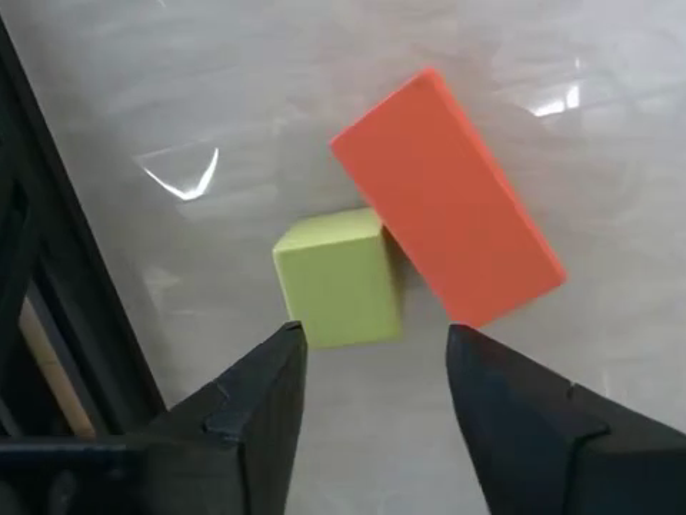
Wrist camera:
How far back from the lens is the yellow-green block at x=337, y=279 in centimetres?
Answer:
About 11.8 centimeters
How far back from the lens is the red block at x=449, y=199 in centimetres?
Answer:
About 11.8 centimeters
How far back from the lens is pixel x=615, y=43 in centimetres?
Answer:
About 12.5 centimeters
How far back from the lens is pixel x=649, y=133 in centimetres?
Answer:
About 13.2 centimeters
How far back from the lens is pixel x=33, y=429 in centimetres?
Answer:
About 18.9 centimeters
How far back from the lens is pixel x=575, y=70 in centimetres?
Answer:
About 13.0 centimeters
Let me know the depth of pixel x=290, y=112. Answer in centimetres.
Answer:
About 14.8 centimeters
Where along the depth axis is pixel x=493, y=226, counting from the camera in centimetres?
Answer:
About 11.7 centimeters
